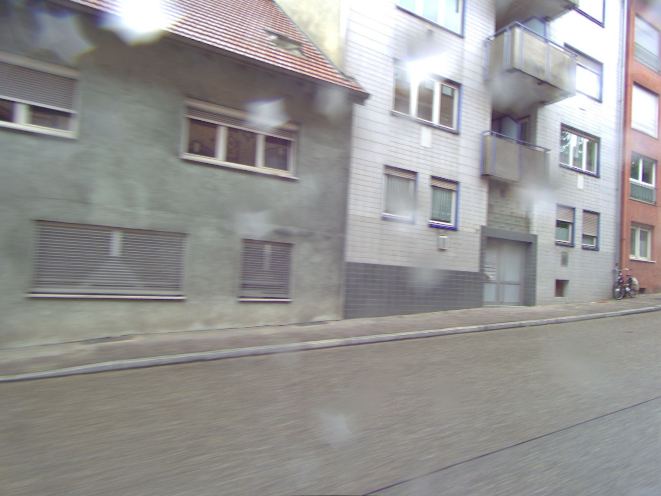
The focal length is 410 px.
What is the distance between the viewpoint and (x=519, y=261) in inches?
528

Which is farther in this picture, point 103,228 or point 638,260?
point 638,260

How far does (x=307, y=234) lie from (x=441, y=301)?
4.49m

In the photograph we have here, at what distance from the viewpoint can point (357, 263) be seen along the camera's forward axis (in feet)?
32.8

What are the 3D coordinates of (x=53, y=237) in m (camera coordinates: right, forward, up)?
(-4.80, 7.10, 0.17)

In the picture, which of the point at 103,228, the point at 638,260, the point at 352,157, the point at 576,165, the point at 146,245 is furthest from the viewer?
the point at 638,260

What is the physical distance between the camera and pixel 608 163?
1565cm

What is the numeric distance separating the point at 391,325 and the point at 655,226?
51.2 ft

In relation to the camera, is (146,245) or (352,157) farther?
(352,157)

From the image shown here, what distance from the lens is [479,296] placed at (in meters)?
12.0

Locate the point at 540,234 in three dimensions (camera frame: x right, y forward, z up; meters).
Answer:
(7.08, 13.58, 0.43)

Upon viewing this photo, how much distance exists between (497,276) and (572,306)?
7.82 ft

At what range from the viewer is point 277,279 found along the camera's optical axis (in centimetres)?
909

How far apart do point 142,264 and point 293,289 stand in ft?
10.2

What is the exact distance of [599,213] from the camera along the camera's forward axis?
15.3m

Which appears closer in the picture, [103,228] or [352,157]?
[103,228]

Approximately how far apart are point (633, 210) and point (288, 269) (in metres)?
15.3

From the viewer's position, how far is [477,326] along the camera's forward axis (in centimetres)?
946

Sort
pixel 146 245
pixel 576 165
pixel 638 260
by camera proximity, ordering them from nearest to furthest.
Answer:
pixel 146 245
pixel 576 165
pixel 638 260

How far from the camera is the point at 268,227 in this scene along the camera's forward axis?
29.2 feet

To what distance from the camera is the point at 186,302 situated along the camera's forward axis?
8.00 m

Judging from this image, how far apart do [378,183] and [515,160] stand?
17.0 feet

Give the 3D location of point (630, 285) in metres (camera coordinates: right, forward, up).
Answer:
(11.57, 15.53, -1.40)
